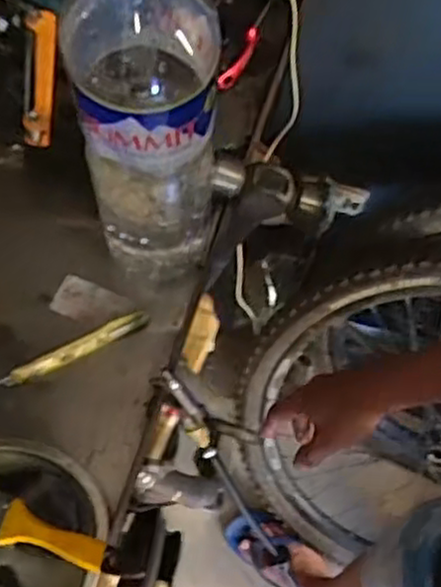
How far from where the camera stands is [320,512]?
4.295 feet

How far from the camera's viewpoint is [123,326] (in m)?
0.607

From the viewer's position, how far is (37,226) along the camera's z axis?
2.140 feet

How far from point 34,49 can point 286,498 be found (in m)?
0.928

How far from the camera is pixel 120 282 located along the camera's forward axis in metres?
0.631

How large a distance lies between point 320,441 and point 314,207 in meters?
0.217

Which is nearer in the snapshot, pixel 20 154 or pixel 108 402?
pixel 108 402

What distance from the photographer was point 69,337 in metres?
0.617

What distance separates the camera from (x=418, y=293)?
3.386 ft

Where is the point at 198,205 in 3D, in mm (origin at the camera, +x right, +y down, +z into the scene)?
(-18, -68, 599)

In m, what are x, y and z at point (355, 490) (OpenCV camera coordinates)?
(0.250, 0.364, 1.309)

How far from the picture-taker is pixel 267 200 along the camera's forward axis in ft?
2.083

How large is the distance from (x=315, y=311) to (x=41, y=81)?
597 mm

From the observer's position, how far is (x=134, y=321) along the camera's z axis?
0.610m

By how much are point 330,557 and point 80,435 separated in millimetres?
876

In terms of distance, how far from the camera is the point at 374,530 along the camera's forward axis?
1.323 meters

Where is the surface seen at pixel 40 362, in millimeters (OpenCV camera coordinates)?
(-150, 57, 596)

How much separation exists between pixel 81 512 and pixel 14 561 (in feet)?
0.213

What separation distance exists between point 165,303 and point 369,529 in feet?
2.888
